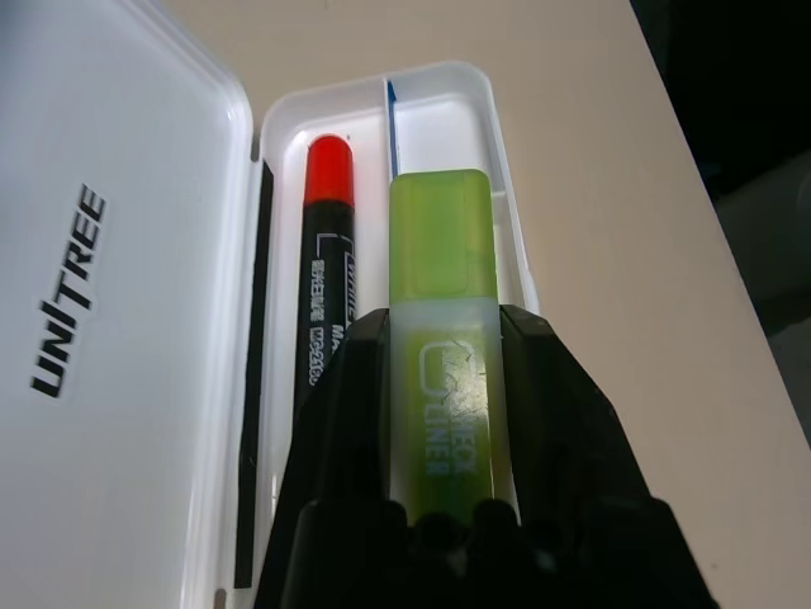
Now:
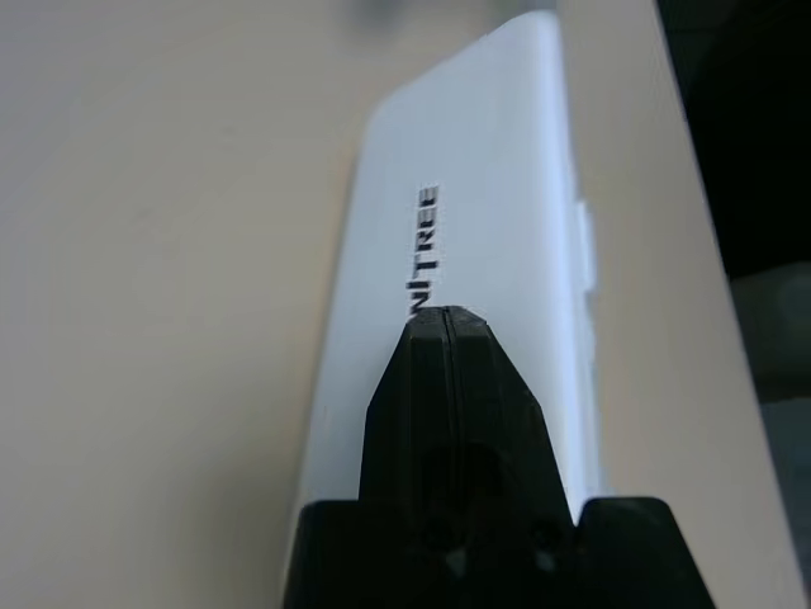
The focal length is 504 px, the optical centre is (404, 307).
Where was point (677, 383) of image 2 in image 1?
[642, 319]
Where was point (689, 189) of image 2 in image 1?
[630, 84]
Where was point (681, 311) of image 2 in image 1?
[637, 230]
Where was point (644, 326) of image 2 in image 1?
[594, 258]
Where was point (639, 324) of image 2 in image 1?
[587, 257]
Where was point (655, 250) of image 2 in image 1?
[597, 165]
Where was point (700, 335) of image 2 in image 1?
[663, 254]
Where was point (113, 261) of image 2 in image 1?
out of view
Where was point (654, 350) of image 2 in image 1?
[610, 285]
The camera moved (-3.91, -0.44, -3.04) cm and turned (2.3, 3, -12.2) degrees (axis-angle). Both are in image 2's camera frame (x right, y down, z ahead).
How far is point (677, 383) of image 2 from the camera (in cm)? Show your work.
In image 1: (642, 319)
Lens distortion: small
Without the rotation = (642, 319) rotated by (-2.3, -3, 12.2) degrees = (602, 385)
Disparity in x = 602 - 677 = -75 px
Pixels from centre = 602 - 404 = 198 px
Depth = (focal length * move right - pixels from centre * move ahead) / disparity = (504 * (-3.91) - 198 * (-3.04)) / (-75) = (-1970.64 - (-601.92)) / (-75) = -1368.72 / (-75) = 18.2 cm
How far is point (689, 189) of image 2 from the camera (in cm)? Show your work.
In image 1: (630, 84)
Lens distortion: small
Without the rotation = (630, 84) rotated by (-2.3, -3, 12.2) degrees = (634, 160)
Disparity in x = 634 - 689 = -55 px
Pixels from centre = 634 - 404 = 230 px
Depth = (focal length * move right - pixels from centre * move ahead) / disparity = (504 * (-3.91) - 230 * (-3.04)) / (-55) = (-1970.64 - (-699.2)) / (-55) = -1271.44 / (-55) = 23.1 cm
